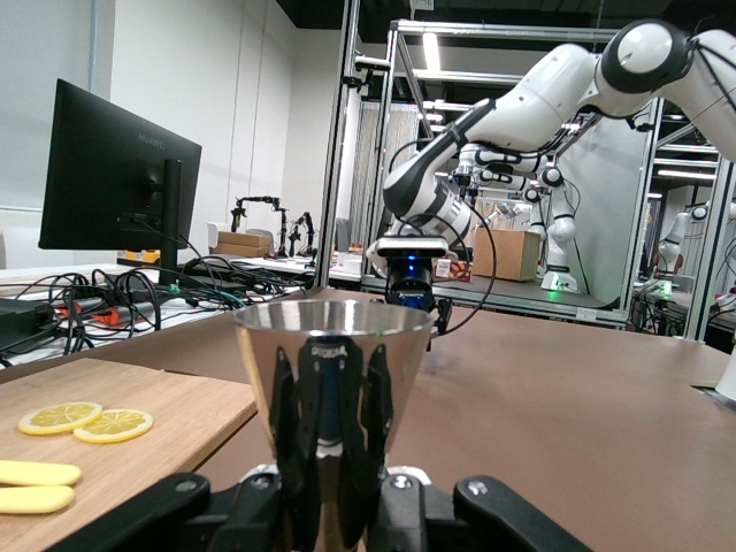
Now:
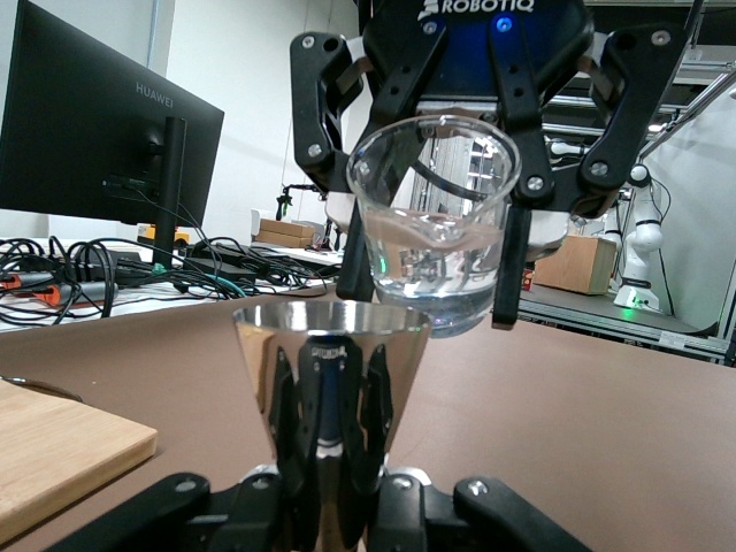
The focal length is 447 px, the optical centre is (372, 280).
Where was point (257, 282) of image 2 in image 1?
[247, 293]
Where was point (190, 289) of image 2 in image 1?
[200, 303]
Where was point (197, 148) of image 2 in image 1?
[183, 181]
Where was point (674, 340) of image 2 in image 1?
[587, 315]
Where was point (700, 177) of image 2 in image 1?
[602, 176]
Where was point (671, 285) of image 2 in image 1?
[585, 268]
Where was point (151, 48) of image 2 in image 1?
[92, 70]
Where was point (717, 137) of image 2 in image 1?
[612, 142]
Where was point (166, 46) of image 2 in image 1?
[108, 68]
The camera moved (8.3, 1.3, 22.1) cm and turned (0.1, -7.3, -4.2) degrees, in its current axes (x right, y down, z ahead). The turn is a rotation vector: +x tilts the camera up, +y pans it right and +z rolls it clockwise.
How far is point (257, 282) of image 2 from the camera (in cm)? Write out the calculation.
Same point in image 1: (247, 293)
Lens distortion: small
Corrected for the turn = (247, 293) rotated by (-0.1, 7.3, 4.2) degrees = (306, 287)
Shift in x = 306 − 257 = 49 px
Pixels from centre = 306 − 372 = -66 px
Depth = (focal length × move right − pixels from centre × move ahead) ÷ shift = (447 × 8.3 − (-66) × 22.1) ÷ 49 = (3710.1 − (-1458.6)) ÷ 49 = 5168.7 ÷ 49 = 105.5 cm
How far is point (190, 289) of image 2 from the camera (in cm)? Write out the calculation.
Same point in image 1: (200, 303)
Lens distortion: small
Corrected for the turn = (200, 303) rotated by (-0.1, 7.3, 4.2) degrees = (261, 293)
Shift in x = 261 − 190 = 71 px
Pixels from centre = 261 − 372 = -111 px
Depth = (focal length × move right − pixels from centre × move ahead) ÷ shift = (447 × 8.3 − (-111) × 22.1) ÷ 71 = (3710.1 − (-2453.1)) ÷ 71 = 6163.2 ÷ 71 = 86.8 cm
